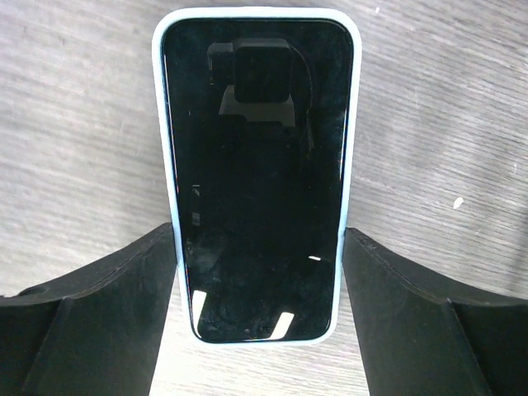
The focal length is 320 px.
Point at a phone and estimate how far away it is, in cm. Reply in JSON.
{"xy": [257, 82], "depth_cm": 11.7}
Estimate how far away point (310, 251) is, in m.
0.142
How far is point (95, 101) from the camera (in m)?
0.130
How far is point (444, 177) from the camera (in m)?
0.151
